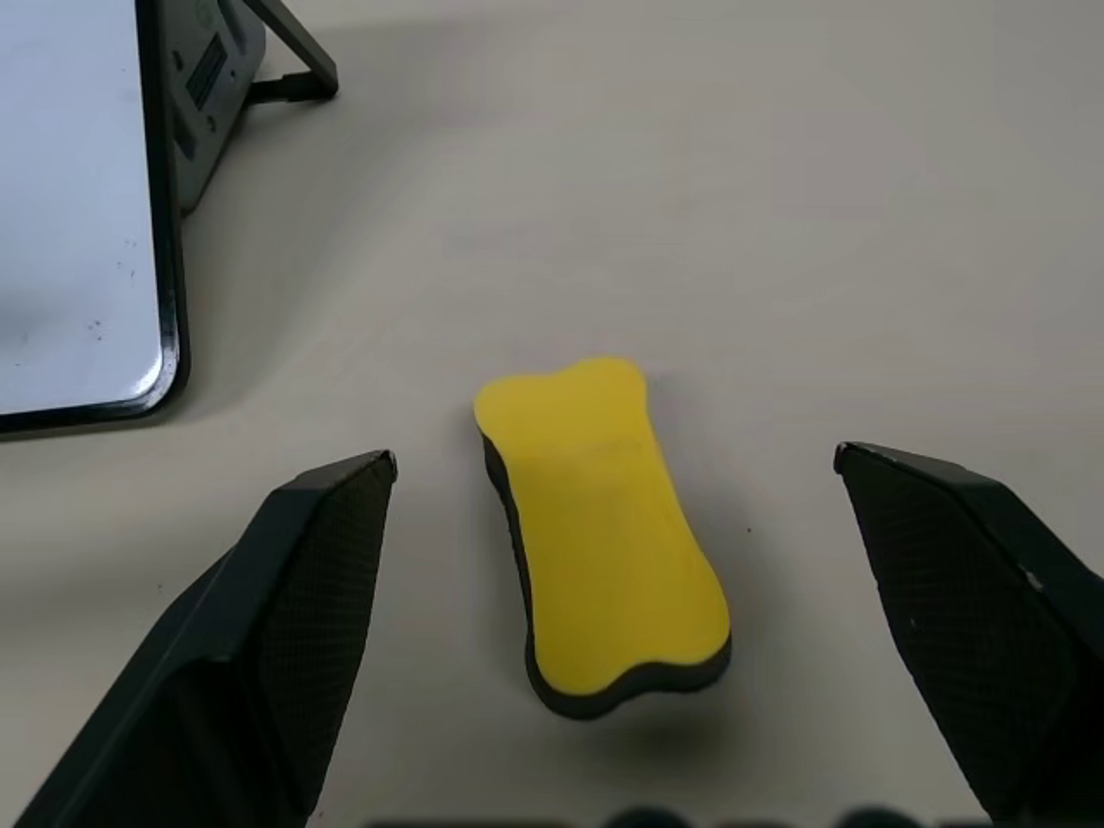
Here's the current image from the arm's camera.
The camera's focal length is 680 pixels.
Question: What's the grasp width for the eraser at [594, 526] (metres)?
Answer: around 0.033 m

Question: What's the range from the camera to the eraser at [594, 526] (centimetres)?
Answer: around 12.8 cm

